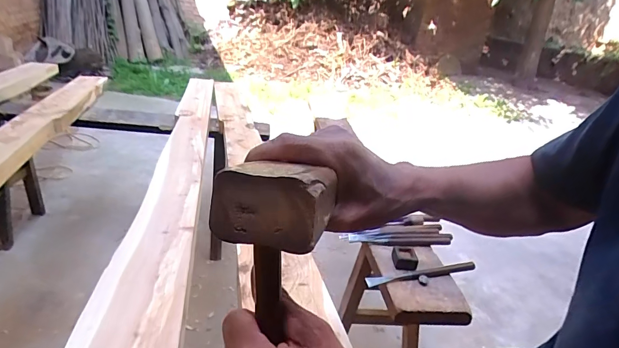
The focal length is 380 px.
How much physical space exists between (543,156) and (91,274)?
1.452m

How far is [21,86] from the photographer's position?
1414 mm

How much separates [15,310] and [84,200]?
2.100ft

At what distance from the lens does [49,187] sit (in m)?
1.818

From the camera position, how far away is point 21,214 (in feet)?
5.269

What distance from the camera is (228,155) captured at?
1.011 metres

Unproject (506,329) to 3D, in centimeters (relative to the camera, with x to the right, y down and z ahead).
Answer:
(72.2, 57.2, 141.2)

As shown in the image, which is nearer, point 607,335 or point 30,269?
point 607,335

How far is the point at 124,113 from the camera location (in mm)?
1369

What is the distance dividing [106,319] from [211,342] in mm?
766

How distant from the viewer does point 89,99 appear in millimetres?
1340

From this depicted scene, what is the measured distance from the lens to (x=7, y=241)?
4.584ft

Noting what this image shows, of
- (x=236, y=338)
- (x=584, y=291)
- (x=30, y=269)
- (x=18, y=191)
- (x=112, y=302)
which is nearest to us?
(x=236, y=338)

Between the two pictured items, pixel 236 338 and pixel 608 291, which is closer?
pixel 236 338

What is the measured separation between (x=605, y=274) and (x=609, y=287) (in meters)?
0.014

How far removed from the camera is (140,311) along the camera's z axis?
1.587 ft

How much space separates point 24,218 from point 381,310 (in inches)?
59.58

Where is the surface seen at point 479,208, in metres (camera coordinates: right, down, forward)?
(0.177, 0.036, 0.399)

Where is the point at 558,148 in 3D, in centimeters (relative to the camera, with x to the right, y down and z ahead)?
(25.4, -2.6, 39.6)

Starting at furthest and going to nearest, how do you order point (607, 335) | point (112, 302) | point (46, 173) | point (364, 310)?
point (46, 173), point (364, 310), point (112, 302), point (607, 335)

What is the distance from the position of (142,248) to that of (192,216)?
13.4 centimetres

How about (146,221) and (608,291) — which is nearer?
(608,291)

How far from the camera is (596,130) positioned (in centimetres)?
35.1
